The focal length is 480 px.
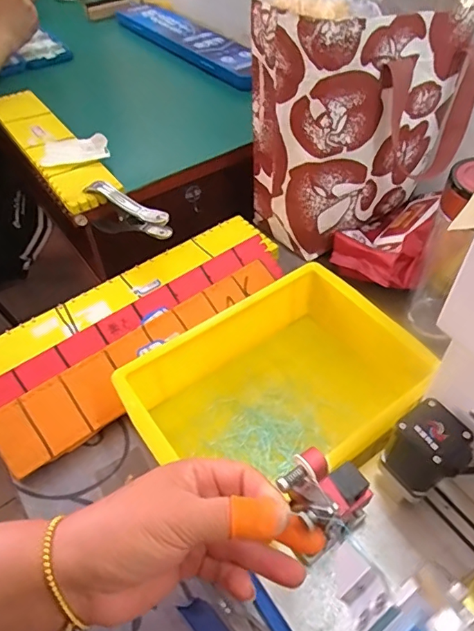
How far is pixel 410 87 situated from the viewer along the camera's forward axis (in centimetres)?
47.4

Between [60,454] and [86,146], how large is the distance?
42.5 centimetres

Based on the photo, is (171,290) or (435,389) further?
(171,290)

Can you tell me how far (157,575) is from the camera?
26.6cm

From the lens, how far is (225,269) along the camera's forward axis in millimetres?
571

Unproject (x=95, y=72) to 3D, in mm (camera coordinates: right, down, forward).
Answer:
(-326, -561, 1101)

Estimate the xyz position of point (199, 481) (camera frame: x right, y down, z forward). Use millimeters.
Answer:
(-23, 102, 299)

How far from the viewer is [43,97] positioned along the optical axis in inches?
40.99

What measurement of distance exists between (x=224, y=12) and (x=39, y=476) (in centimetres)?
98.5

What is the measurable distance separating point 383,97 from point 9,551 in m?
0.488

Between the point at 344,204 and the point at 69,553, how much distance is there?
0.457 metres

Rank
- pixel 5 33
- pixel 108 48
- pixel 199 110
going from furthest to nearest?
pixel 199 110
pixel 108 48
pixel 5 33

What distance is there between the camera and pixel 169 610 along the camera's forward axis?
1.223ft

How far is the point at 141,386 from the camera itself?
455mm

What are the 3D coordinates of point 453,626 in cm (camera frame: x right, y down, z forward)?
(7.6, 10.9, 16.9)

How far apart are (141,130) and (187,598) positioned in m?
1.127

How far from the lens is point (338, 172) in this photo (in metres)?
0.535

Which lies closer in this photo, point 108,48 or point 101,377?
point 101,377

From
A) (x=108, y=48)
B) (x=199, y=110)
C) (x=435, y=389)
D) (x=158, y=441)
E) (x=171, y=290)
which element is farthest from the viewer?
(x=199, y=110)

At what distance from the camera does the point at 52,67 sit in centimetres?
100.8

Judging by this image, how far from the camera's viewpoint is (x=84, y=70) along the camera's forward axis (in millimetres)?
1094

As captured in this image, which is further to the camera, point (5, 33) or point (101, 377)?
point (5, 33)

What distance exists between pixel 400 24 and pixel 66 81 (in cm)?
86.2
